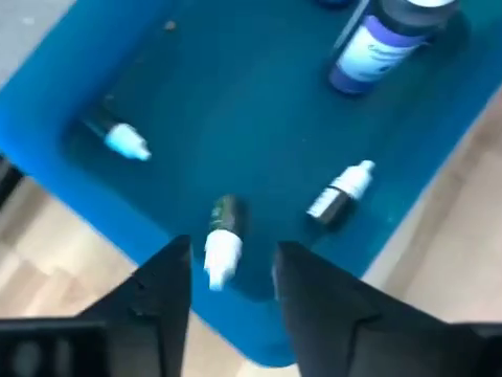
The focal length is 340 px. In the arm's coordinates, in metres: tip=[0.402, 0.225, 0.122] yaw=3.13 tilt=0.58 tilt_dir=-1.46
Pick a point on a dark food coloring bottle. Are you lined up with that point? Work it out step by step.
Dark food coloring bottle: pixel (223, 240)
Spot straight below the gripper: (235, 259)
Gap right in the picture ≈ -0.007 m
Gap up in the picture ≈ 0.010 m
Picture right, in the arm's axes = (cos(yaw), sin(yaw)) = (cos(3.13), sin(3.13)) = (-1.000, 0.012)
Picture up, in the arm's axes = (-sin(yaw), cos(yaw)) = (-0.012, -1.000)
Move = gap right × picture right + gap up × picture up = -0.007 × (-1.000, 0.012) + 0.010 × (-0.012, -1.000) = (0.007, -0.010) m
New position = tip + move = (0.402, 0.225) + (0.007, -0.010) = (0.409, 0.215) m
Length of the move = √(0.007² + (-0.010)²) = 0.012 m
Lined up (within 0.02 m)? 0.012 < 0.02, so yes
